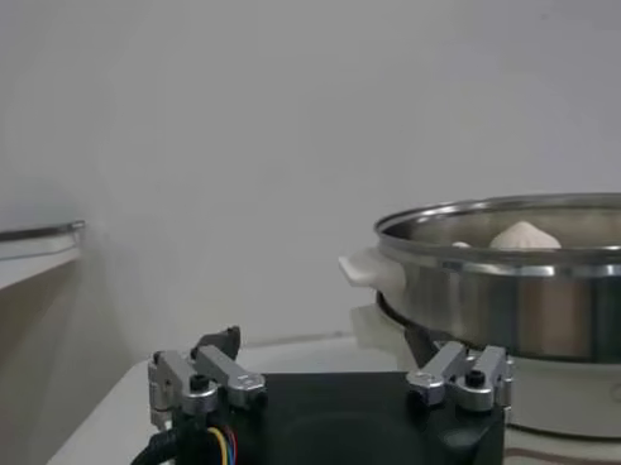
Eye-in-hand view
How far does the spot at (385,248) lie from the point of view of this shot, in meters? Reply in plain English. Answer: The camera sees the spot at (385,248) at a depth of 0.360 meters.
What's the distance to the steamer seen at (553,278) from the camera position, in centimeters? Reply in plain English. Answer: The z-distance from the camera to the steamer seen at (553,278) is 26.4 centimeters.
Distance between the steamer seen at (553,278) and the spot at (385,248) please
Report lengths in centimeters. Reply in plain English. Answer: The spot at (385,248) lies at a distance from the steamer seen at (553,278) of about 13.1 centimeters.
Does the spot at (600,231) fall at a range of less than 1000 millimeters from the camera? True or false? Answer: True
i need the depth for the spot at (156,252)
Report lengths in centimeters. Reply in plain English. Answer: Seen from the camera, the spot at (156,252) lies at a depth of 69.2 centimeters.
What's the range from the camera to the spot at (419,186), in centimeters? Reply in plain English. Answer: The distance from the camera to the spot at (419,186) is 67.9 centimeters.
